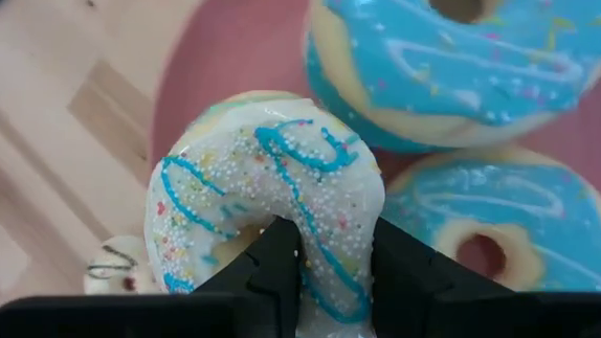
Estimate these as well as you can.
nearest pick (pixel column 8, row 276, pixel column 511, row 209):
Pixel column 511, row 209.
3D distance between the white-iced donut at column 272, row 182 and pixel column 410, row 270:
3.7 cm.
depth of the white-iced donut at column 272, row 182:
8.5 cm.
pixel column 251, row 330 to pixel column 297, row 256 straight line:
4.5 cm.
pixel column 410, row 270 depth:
6.7 cm.
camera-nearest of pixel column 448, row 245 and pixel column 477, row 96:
Pixel column 477, row 96.
